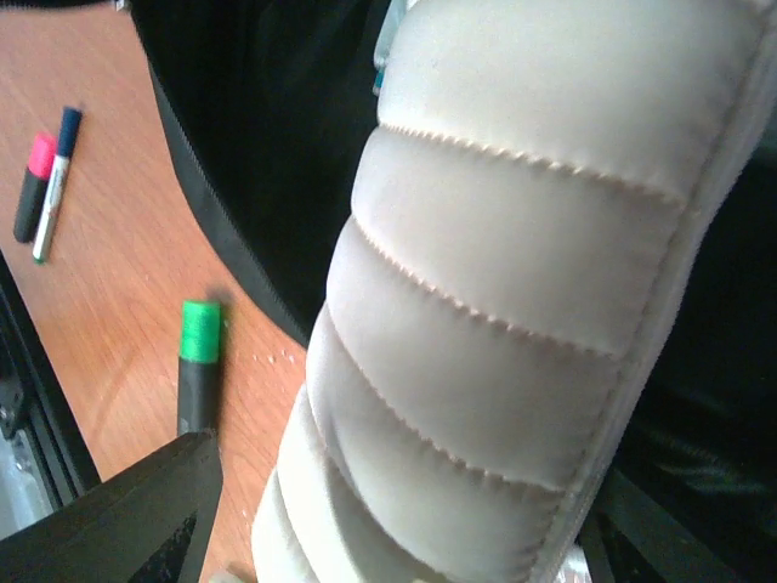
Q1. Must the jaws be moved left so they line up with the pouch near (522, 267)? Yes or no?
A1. No

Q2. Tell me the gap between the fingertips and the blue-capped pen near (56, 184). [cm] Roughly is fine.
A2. 44 centimetres

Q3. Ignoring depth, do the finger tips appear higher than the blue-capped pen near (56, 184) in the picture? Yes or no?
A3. No

